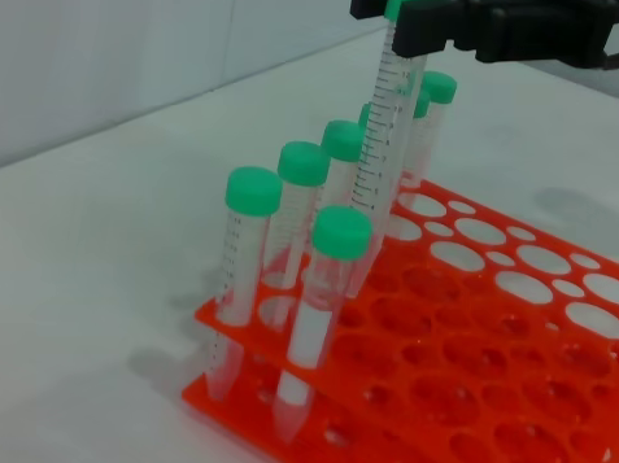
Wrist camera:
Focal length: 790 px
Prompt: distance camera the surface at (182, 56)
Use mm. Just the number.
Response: 575

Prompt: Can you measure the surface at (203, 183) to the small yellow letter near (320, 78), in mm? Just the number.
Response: not in frame

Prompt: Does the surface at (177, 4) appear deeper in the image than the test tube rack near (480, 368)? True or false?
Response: true

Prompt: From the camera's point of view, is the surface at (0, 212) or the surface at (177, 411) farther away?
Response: surface at (0, 212)

